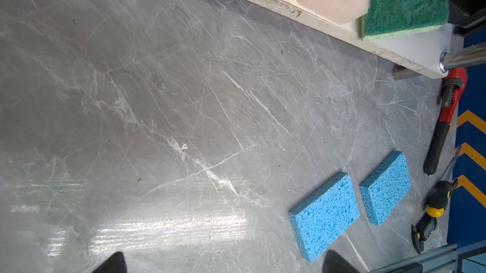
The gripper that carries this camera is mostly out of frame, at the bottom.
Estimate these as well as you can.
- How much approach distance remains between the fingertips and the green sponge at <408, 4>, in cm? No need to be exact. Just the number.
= 19
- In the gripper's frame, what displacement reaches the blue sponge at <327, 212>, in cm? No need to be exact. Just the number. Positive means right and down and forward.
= [15, 12, 16]
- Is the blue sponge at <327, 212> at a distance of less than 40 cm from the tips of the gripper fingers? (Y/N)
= Y
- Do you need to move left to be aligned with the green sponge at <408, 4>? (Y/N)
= N
